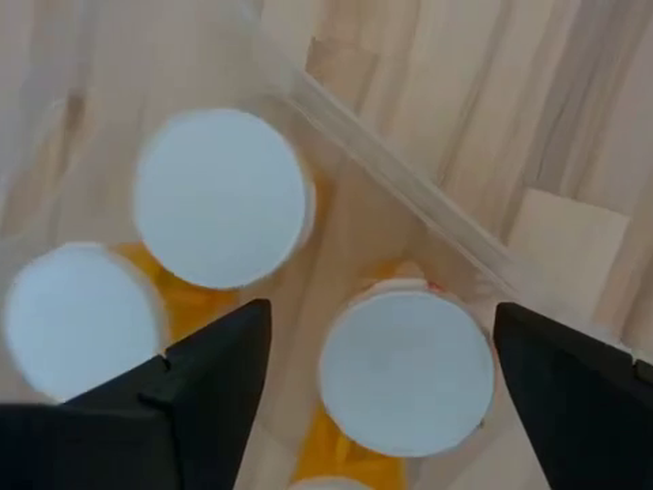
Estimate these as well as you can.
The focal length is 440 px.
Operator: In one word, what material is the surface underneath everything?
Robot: Wood
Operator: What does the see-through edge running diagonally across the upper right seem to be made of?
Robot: It seems to be made of clear plastic.
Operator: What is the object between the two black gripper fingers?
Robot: It looks like an orange pill bottle with a round white cap.
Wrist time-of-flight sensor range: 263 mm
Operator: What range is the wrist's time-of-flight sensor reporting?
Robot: 263 mm
Operator: Distance, pixel (95, 324) to the medicine bottles near (222, 199) in inches?
Robot: approx. 1.9 inches
